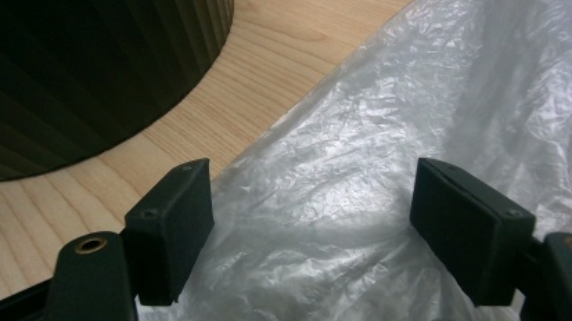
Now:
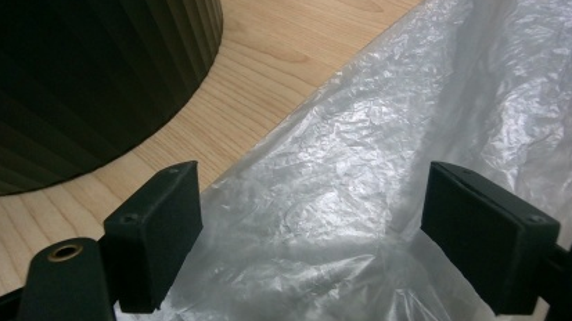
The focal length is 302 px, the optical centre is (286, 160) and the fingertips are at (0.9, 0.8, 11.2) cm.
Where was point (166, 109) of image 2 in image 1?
[178, 89]
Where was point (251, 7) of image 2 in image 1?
out of view
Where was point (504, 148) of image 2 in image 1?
[552, 118]
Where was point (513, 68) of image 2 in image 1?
[556, 34]
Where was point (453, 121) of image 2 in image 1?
[487, 95]
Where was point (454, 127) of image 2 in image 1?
[489, 102]
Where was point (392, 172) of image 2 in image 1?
[422, 150]
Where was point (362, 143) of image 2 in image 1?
[389, 120]
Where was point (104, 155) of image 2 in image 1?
[113, 137]
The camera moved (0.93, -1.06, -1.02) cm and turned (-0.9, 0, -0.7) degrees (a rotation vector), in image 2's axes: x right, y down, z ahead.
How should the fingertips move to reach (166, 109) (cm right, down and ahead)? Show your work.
In image 1: (178, 89)
Lens distortion: small
Corrected for the turn = (178, 89) rotated by (0.9, 0, 0.7) degrees = (178, 83)
Shift in y = 83 − 109 = -26 px
Pixels from centre = 83 − 160 = -77 px
Depth = (focal length × move down − pixels from centre × move ahead) / shift = (302 × (-1.06) − (-77) × (-1.02)) / (-26) = (-320.12 − 78.54) / (-26) = -398.66 / (-26) = 15.3 cm
Right of the camera = (x − centre x) × depth / focal length = (166 − 286) × 15.3 / 302 = -6.1 cm
Down from the camera = (y − centre y) × depth / focal length = (109 − 160) × 15.3 / 302 = -2.6 cm
Offset = (right, down, depth) − fingertips = (-6.1, -2.6, 15.3) − (0.9, 0.8, 11.2) = (-7.0, -3.4, 4.1) cm
Would the fingertips close on that exact spot? no
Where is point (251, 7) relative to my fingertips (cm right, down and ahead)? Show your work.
In image 1: out of view, so can't triangulate
Depth by eye ≈ 19.1 cm
Right of the camera = (x − centre x) × depth / focal length = (251 − 286) × 19.1 / 302 = -2.2 cm
Down from the camera = (y − centre y) × depth / focal length = (7 − 160) × 19.1 / 302 = -9.7 cm
Offset = (right, down, depth) − fingertips = (-2.2, -9.7, 19.1) − (0.9, 0.8, 11.2) = (-3.1, -10.5, 7.9) cm
Would the fingertips close on that exact spot? no
